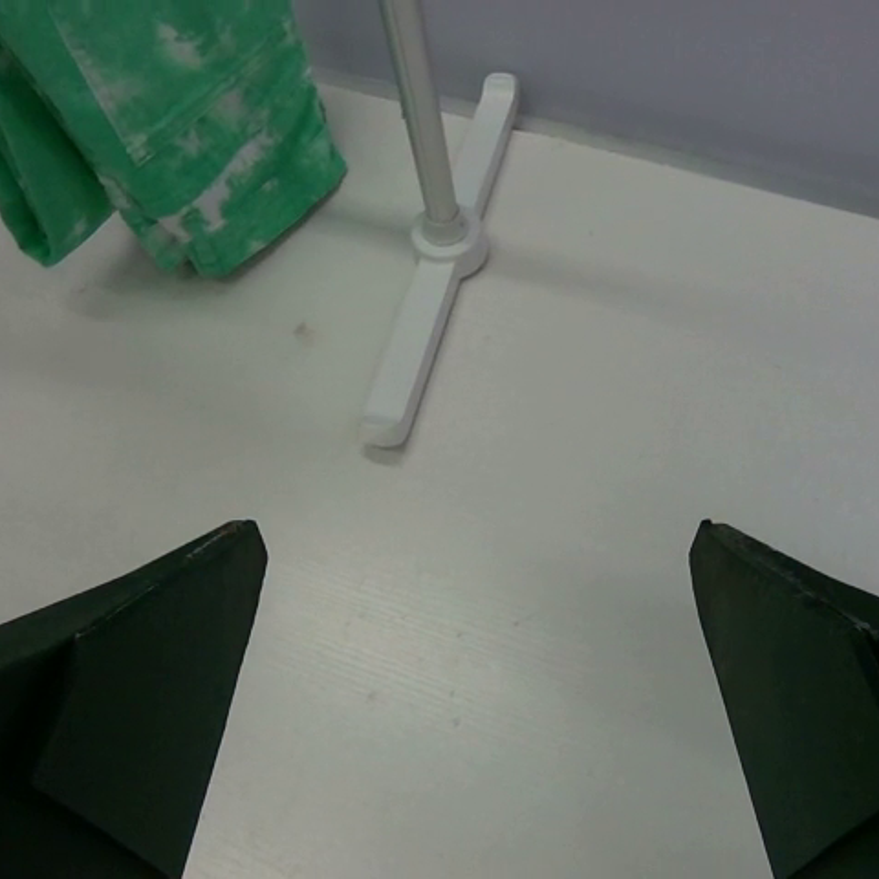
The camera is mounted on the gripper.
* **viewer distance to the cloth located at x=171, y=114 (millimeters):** 466
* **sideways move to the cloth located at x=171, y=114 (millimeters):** left 198
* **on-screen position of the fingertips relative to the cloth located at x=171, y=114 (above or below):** below
